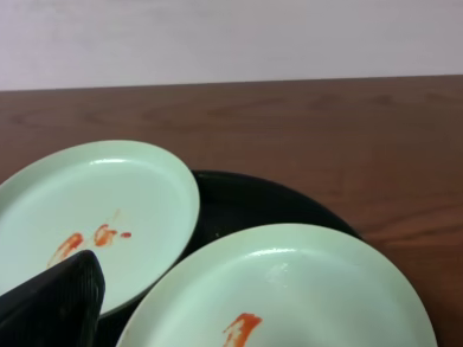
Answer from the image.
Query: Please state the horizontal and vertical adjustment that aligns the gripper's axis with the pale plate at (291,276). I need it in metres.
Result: The alignment correction needed for the pale plate at (291,276) in the gripper's own frame is 0.008m to the right and 0.141m down.
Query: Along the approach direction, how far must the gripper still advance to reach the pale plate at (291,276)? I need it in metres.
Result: Along the tool axis, the pale plate at (291,276) sits beyond the tool tip by 0.142m.
